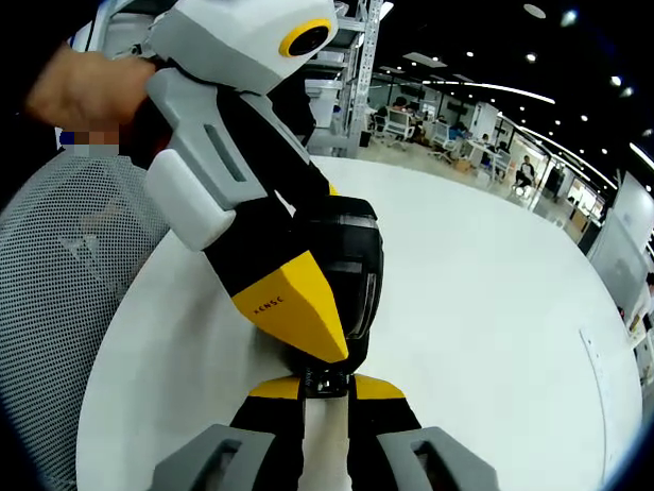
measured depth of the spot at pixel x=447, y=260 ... 0.228 metres
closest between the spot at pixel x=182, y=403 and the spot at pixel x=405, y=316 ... the spot at pixel x=182, y=403
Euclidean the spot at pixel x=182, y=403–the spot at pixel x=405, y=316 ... 0.174 metres
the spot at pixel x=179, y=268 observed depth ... 0.180 metres
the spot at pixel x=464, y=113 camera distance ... 4.259 metres
